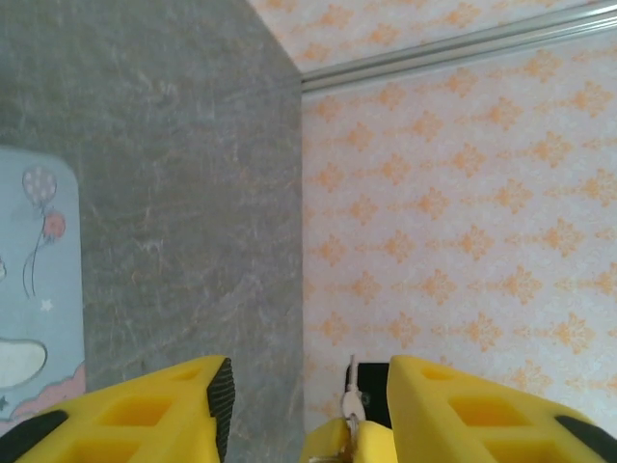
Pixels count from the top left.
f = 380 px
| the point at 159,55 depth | 14.2 inches |
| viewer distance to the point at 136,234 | 12.6 inches |
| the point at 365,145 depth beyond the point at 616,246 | 6.5 inches |
